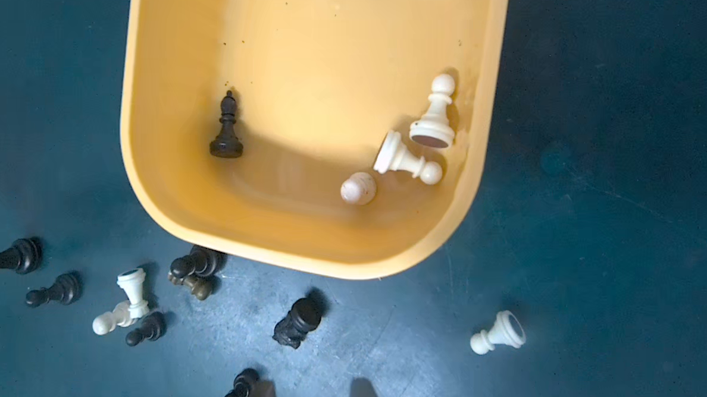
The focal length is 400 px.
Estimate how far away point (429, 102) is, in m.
0.21
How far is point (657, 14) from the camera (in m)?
0.18
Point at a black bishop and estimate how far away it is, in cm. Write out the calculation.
Pixel: (227, 128)
Edge pixels: (226, 90), (226, 158)
Span in the image = 158 - 90 = 68 px
Real span ≈ 4.0 cm
Depth = focal length · real span / span in the image = 400 · 4.0 / 68 = 23.5 cm
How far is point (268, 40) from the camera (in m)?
0.24
